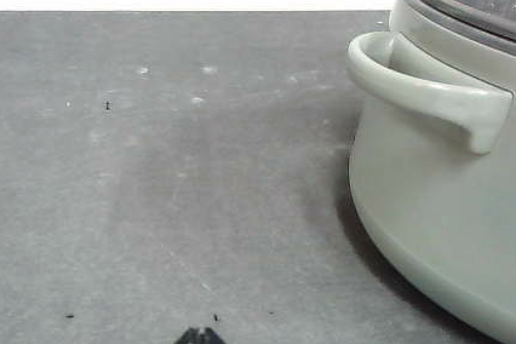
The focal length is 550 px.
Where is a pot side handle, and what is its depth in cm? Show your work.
Position in the image: (403, 80)
Edges: (349, 47), (500, 127)
Size in pixels = √((500 - 349)² + (127 - 47)²) = 171 px
Physical size ≈ 6.6 cm
Distance = focal length · physical size / size in pixels = 550 · 6.6 / 171 = 21.2 cm
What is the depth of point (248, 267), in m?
0.30
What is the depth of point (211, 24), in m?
0.64
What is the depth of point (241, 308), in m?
0.28
